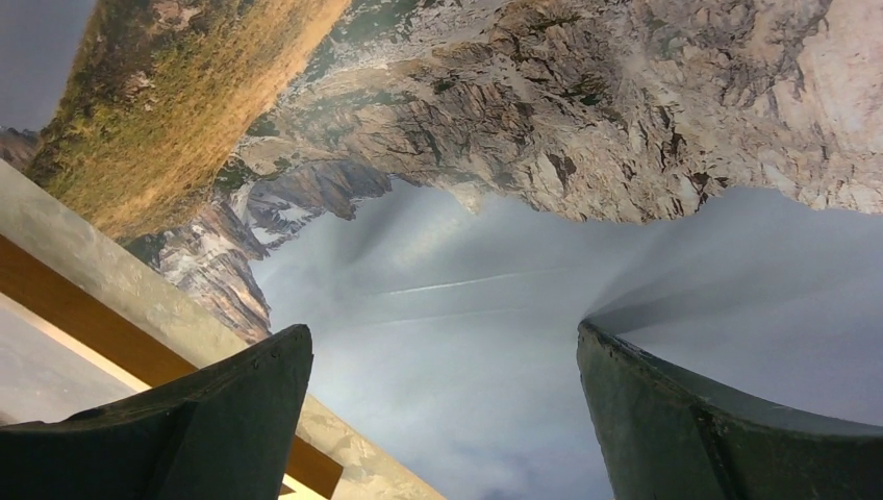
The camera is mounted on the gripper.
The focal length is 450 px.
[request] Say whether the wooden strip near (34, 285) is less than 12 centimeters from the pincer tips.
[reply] No
